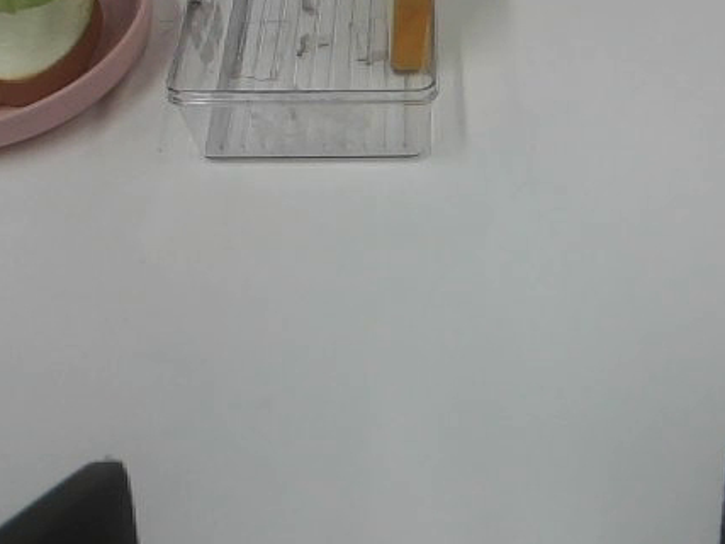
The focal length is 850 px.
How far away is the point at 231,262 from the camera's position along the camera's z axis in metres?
0.42

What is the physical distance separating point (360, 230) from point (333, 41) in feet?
0.48

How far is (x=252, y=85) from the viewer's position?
19.38 inches

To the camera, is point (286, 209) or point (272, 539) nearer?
point (272, 539)

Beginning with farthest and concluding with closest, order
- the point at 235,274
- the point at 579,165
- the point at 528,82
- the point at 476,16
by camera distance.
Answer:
the point at 476,16 → the point at 528,82 → the point at 579,165 → the point at 235,274

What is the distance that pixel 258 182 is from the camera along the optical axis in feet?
1.47

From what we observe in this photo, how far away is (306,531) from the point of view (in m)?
0.34

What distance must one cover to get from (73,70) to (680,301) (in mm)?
344

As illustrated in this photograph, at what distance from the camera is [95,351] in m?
0.39

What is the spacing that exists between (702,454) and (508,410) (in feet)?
0.27

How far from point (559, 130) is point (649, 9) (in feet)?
0.40

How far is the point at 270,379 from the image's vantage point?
1.237 ft

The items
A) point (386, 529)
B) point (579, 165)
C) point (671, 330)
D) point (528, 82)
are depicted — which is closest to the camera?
point (386, 529)

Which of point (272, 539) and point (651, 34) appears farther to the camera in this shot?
point (651, 34)

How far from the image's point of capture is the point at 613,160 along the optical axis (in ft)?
1.45

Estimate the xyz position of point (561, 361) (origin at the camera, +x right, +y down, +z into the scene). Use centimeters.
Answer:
(8.9, 4.0, 37.3)

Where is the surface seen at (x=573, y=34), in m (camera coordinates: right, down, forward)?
(0.126, -0.141, 0.504)

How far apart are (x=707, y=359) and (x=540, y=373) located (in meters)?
0.07

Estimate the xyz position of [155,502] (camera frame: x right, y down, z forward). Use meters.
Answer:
(-0.083, 0.092, 0.347)

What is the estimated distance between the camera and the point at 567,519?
33.1 centimetres

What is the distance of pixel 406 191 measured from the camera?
438 mm

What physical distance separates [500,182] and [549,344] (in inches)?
3.94

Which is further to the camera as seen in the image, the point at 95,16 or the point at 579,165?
the point at 95,16
